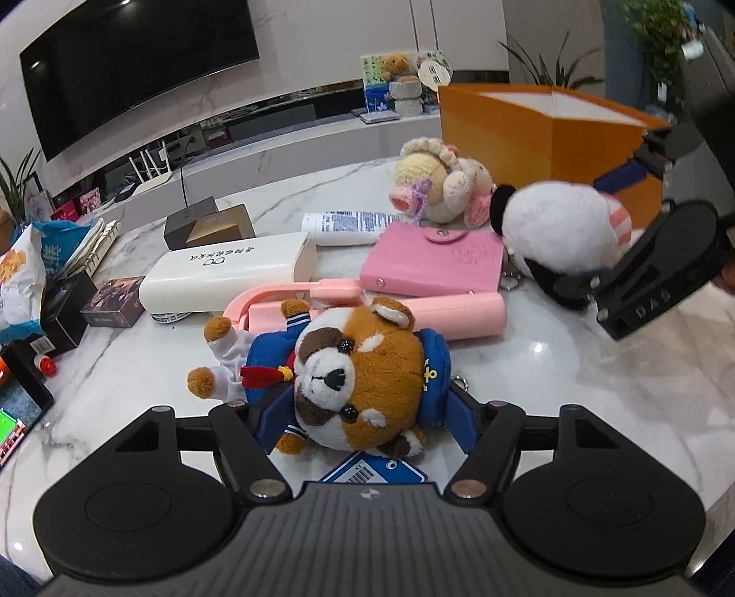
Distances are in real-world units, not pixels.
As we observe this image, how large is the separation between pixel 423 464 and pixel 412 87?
4.871 ft

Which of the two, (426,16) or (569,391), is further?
(426,16)

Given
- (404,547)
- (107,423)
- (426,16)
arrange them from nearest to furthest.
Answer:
(404,547) → (107,423) → (426,16)

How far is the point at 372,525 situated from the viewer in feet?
0.17

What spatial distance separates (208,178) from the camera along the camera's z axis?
123.3 cm

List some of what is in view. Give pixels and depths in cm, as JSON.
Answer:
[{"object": "bear", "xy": [363, 381], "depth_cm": 12.9}, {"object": "blue tag", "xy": [374, 470], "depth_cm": 14.0}, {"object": "marble table", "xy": [573, 368], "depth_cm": 18.0}, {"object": "white case", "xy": [229, 273], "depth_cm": 23.7}, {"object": "panda", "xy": [555, 229], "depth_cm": 19.7}, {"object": "pink wallet", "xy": [431, 262], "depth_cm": 24.5}]

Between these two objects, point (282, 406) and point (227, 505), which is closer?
point (227, 505)

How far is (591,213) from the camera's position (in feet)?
0.61

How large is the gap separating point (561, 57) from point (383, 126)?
119.2 centimetres

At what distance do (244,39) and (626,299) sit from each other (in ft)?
5.04

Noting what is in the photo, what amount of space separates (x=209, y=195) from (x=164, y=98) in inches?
22.64

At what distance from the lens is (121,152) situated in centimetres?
124.3

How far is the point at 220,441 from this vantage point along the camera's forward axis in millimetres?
78

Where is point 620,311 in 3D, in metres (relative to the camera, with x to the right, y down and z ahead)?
(0.122, 0.001, 0.134)

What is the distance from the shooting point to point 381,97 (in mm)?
1366

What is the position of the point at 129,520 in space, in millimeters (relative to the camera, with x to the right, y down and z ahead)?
(-43, 38, 41)

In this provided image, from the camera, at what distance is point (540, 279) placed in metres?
0.22

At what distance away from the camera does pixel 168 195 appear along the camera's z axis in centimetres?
122.3
